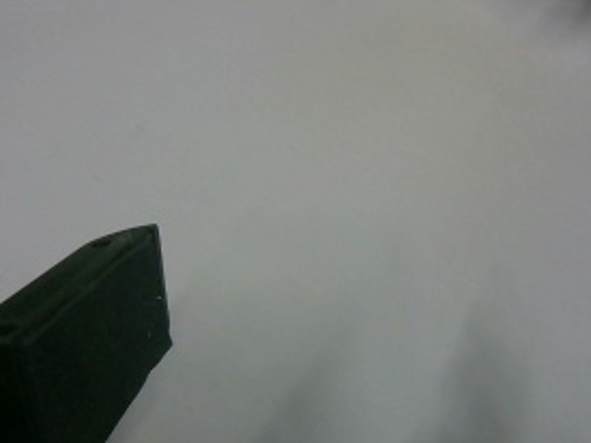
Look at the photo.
the depth at the surface at (220, 340)? (Unit: mm) Leave out the unit.
145

Quick one: how much further out is the surface at (235, 63) than the surface at (430, 213)? (Unit: mm) Leave out the unit.
73

Compute the depth of the surface at (428, 104) in camera coordinates. (Unit: mm) Leave out the unit.
232

I want to know how far the surface at (211, 323) is from the camera. (Unit: mm) Leave out the unit.
149

Where along the depth axis is the surface at (471, 338), counting from the camera? (Unit: mm) Leave out the unit.
144

Looking at this photo, what's the depth of the surface at (546, 239)? (Unit: mm) Leave out the unit.
171

What is the true 3D distance from the surface at (211, 323) to the surface at (235, 63)? (Unit: mm) Leave out the unit.
156

